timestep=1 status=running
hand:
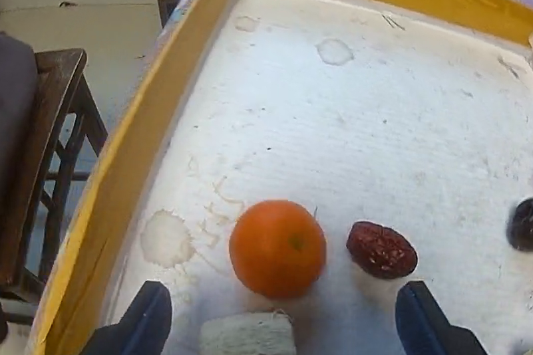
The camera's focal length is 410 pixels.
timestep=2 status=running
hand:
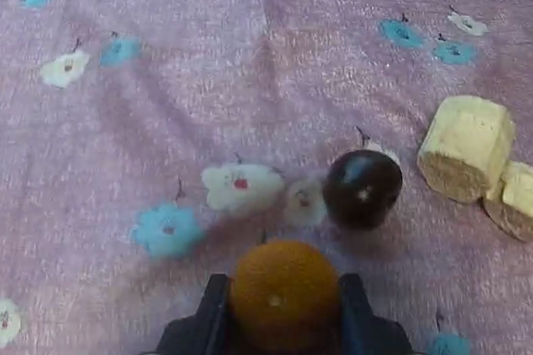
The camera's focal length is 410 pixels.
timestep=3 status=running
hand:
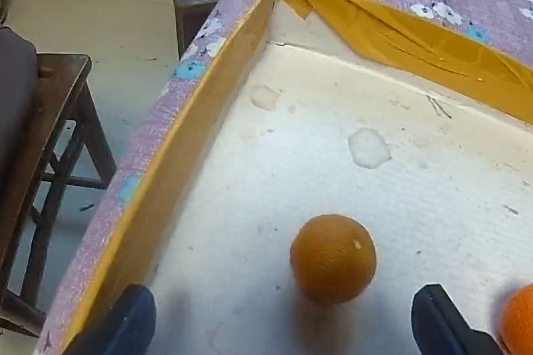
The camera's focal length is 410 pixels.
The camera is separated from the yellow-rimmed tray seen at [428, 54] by 8 inches.
